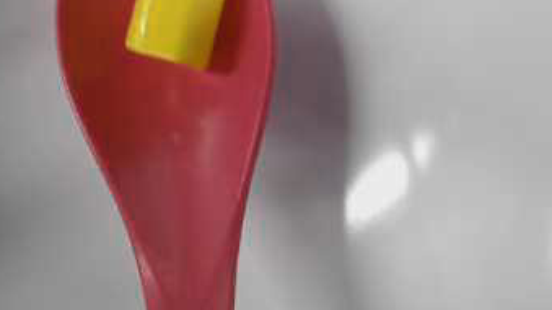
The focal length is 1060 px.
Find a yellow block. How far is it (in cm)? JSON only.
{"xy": [178, 4], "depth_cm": 16.7}
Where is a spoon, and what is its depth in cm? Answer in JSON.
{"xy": [175, 131], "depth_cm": 17.3}
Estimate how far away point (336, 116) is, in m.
0.199
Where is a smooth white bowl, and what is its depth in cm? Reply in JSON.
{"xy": [479, 208], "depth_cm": 18.3}
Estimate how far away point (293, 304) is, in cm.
20.7
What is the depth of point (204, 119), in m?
0.173
